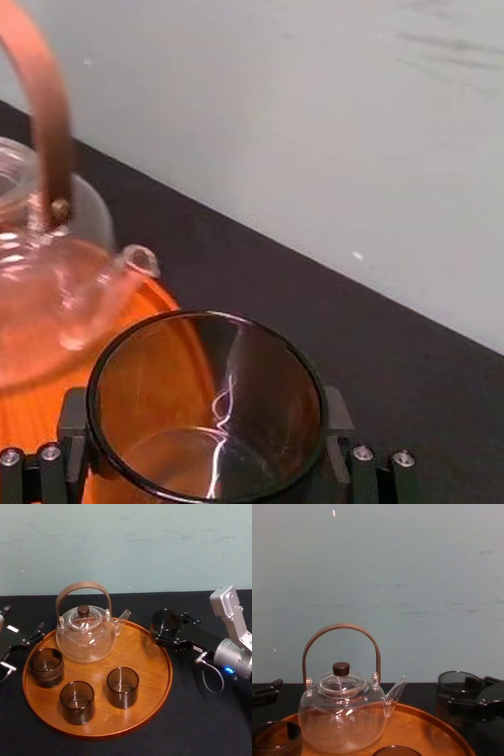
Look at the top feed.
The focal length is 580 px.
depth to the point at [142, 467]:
0.187 m
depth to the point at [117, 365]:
0.176 m
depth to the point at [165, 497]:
0.146 m
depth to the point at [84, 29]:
0.496 m
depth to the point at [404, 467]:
0.155 m
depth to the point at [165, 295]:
0.332 m
